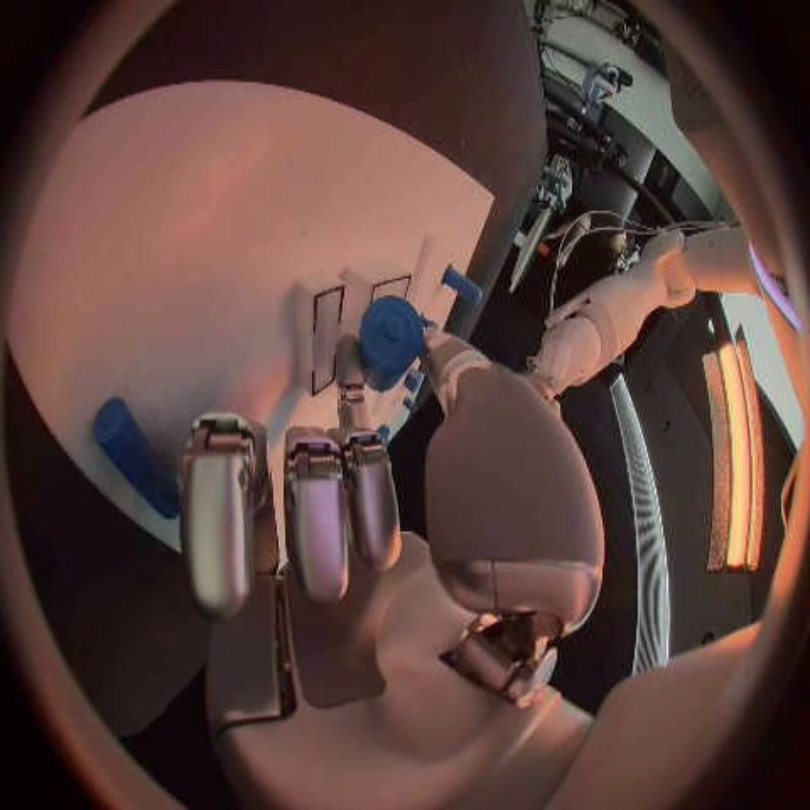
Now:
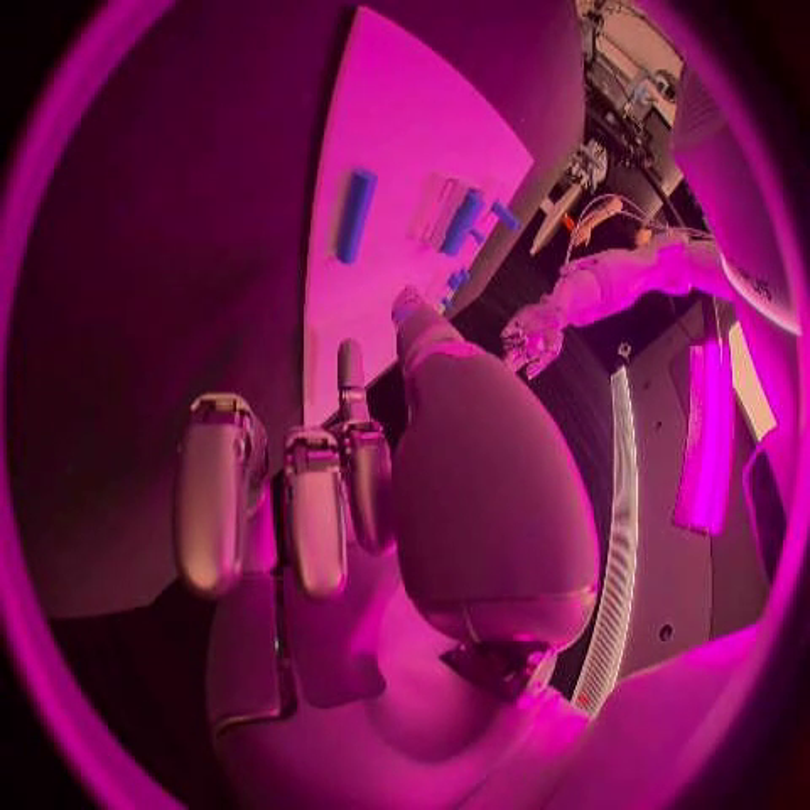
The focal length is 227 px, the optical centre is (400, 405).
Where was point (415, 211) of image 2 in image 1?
[290, 355]
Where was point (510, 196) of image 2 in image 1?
[469, 256]
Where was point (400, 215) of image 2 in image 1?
[260, 376]
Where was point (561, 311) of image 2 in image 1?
[555, 379]
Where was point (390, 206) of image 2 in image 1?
[230, 380]
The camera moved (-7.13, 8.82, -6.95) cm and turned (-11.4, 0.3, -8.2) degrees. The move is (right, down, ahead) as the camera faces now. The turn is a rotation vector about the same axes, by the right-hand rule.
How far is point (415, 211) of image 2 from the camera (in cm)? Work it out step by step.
In image 1: (290, 355)
Lens distortion: too large to triangulate
Depth ≈ 18.1 cm
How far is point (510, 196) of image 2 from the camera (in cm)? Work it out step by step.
In image 1: (469, 256)
Lens distortion: too large to triangulate
Depth ≈ 30.4 cm
